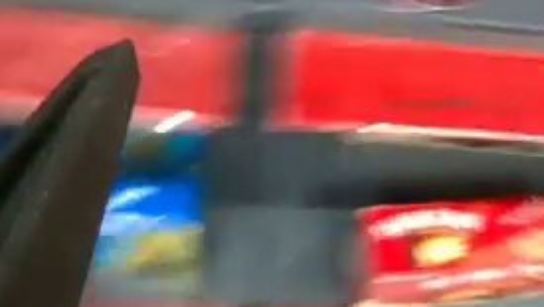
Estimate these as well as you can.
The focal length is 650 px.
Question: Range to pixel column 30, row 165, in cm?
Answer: 9.7 centimetres.

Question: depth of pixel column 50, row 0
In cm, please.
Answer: 23.6 centimetres.

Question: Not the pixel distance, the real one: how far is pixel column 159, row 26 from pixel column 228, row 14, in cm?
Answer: 2.6 centimetres.

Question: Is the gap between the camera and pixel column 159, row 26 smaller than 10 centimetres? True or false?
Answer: False.

